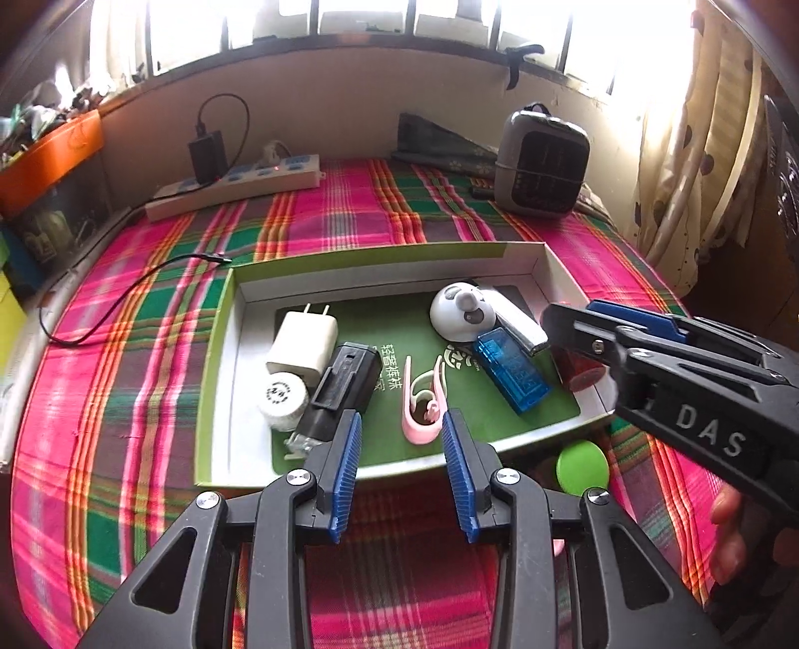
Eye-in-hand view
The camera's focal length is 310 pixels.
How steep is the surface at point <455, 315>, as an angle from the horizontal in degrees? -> 40
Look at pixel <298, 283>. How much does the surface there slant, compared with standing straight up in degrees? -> 12
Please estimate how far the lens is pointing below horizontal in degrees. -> 48
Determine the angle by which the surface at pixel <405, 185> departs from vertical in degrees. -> 90
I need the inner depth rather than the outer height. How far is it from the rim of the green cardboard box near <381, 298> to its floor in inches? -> 1.3
